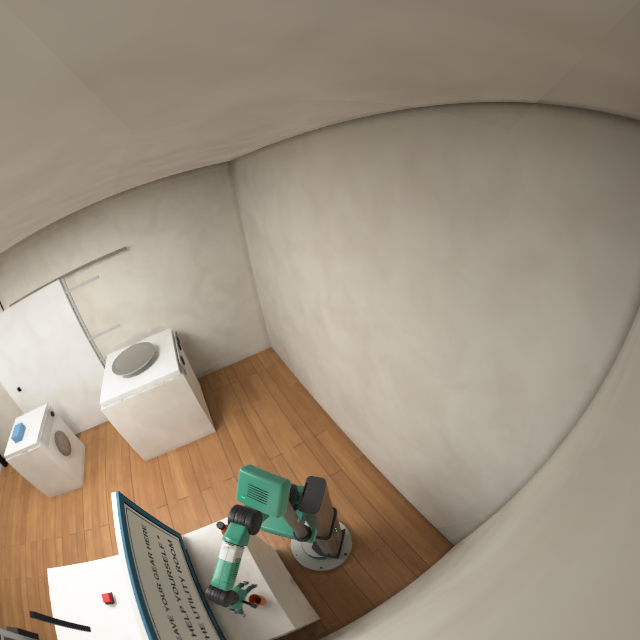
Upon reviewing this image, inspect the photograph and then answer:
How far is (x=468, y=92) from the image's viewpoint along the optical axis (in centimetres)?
47.5

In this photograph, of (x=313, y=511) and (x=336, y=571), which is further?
(x=336, y=571)

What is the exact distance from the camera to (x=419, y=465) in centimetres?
161.8

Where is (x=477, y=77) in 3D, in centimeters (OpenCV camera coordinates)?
(32.2, -49.6, 35.3)

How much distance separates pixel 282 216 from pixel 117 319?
91.69 inches

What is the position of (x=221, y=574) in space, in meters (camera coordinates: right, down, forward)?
(-0.305, 0.787, 0.573)

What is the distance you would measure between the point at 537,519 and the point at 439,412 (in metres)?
0.98

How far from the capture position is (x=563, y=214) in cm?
50.6

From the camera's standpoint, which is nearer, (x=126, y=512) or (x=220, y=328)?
(x=126, y=512)

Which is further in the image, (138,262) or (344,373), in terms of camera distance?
(138,262)

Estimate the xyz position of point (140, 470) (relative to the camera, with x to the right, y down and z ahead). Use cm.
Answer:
(-197.9, 165.9, 233.3)

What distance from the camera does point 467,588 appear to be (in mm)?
309

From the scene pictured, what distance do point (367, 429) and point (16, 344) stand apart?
4027 mm

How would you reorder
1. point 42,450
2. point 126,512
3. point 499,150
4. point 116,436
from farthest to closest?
1. point 116,436
2. point 42,450
3. point 126,512
4. point 499,150

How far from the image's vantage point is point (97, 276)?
7.664 ft

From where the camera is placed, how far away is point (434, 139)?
757mm

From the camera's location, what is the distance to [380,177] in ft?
3.46

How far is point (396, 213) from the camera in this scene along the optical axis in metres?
1.07

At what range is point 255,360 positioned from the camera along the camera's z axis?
3.83 meters

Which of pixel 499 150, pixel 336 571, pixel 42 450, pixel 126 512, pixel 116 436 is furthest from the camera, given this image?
pixel 116 436

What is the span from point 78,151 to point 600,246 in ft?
4.33

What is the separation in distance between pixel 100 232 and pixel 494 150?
10.850 feet

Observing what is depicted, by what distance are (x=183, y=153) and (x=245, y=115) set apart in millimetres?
711
